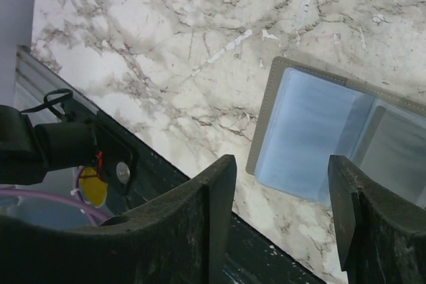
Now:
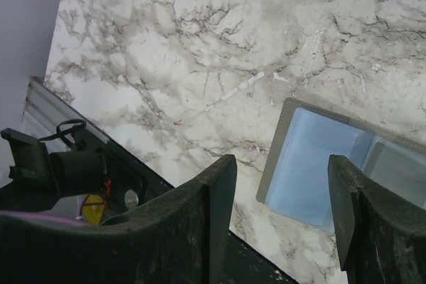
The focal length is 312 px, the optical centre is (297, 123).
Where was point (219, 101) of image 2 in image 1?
[205, 65]
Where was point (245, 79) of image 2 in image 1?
[232, 38]
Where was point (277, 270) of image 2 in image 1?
[271, 245]
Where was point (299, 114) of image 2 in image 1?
[288, 75]
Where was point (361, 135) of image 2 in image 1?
[360, 98]
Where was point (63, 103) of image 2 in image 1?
[51, 73]
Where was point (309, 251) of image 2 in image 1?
[304, 226]
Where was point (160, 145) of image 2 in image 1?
[148, 114]
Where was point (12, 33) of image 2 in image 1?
out of view
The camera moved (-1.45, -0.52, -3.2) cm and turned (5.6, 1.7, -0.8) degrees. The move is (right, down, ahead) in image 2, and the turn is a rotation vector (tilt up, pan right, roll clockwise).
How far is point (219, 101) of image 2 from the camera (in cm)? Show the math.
Same point in image 1: (205, 65)
Lens distortion: small
Corrected for the turn = (205, 65) rotated by (-5.6, -1.7, 0.8) degrees = (197, 94)
Parallax in x = 197 - 219 = -22 px
Pixels from centre = 197 - 297 = -100 px
Depth = (focal length * move right - pixels from centre * move ahead) / parallax = (312 * (-1.45) - (-100) * (-3.2)) / (-22) = (-452.4 - 320) / (-22) = -772.4 / (-22) = 35.1 cm
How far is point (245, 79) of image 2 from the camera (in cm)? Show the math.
Same point in image 1: (232, 38)
Lens distortion: small
Corrected for the turn = (232, 38) rotated by (-5.6, -1.7, 0.8) degrees = (225, 69)
Parallax in x = 225 - 245 = -20 px
Pixels from centre = 225 - 297 = -72 px
Depth = (focal length * move right - pixels from centre * move ahead) / parallax = (312 * (-1.45) - (-72) * (-3.2)) / (-20) = (-452.4 - 230.4) / (-20) = -682.8 / (-20) = 34.1 cm
